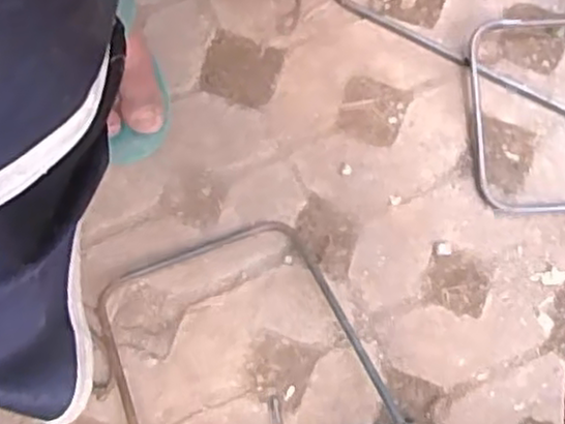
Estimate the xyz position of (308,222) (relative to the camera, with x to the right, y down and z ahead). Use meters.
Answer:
(0.020, 0.009, 0.588)

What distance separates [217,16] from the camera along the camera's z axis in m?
0.617

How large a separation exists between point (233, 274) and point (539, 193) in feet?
0.819

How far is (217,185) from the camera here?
584 millimetres

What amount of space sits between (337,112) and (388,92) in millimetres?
45

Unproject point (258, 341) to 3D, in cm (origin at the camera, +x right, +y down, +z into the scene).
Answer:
(-1.9, 9.8, 56.4)

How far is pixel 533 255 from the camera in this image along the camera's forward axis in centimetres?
58.6

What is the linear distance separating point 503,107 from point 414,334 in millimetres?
198

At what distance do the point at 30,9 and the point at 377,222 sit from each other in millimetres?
358

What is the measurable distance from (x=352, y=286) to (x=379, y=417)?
99mm

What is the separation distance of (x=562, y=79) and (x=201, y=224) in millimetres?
318

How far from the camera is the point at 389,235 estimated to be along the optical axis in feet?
1.921

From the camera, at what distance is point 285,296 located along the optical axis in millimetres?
571

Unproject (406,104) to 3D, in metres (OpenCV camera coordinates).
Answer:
(0.100, -0.086, 0.608)

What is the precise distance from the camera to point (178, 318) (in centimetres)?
56.6

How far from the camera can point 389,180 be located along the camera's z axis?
0.595 metres

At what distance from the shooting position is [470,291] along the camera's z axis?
1.907 feet

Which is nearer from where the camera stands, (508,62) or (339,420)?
(339,420)

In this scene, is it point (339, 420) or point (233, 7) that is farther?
point (233, 7)

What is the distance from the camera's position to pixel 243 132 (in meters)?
0.595
